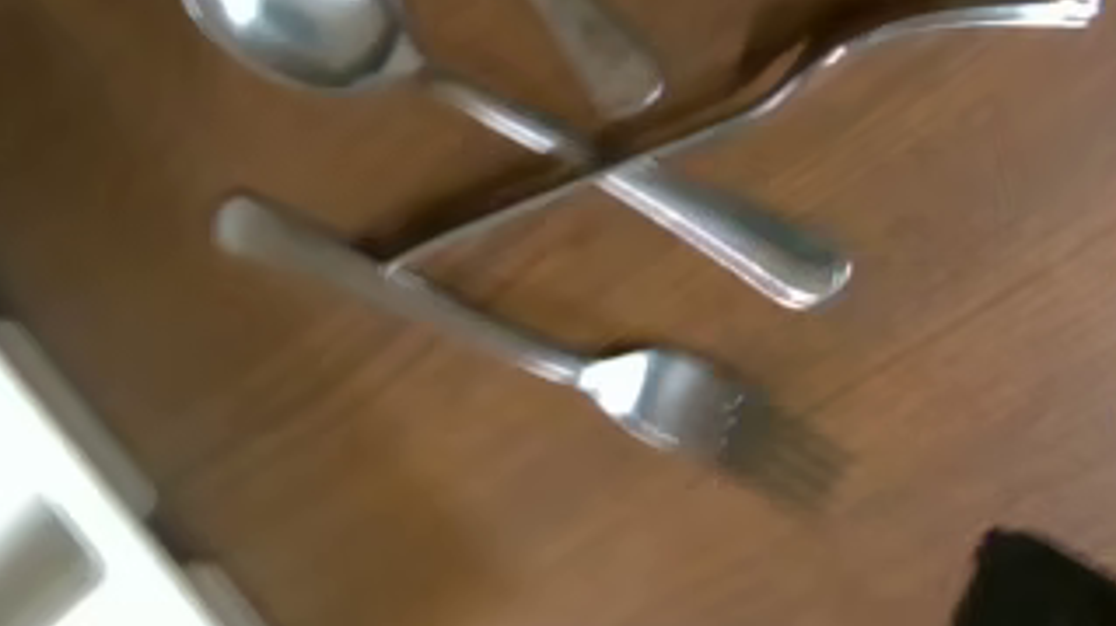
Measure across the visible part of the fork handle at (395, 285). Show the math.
True size ≈ 12.0 cm
Opposite edges: (215, 214), (586, 361)
Size in the image = √((586 − 215)² + (361 − 214)²) = 399 px
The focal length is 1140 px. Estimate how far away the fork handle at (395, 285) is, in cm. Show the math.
Depth = focal length × true size ÷ size in the image = 1140 × 12.0 ÷ 399 = 34.3 cm
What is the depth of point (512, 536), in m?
0.34
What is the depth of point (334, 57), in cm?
32.5
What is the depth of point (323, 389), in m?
0.35
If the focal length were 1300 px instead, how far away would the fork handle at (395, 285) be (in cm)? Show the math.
Depth = focal length × true size ÷ size in the image = 1300 × 12.0 ÷ 399 = 39.1 cm
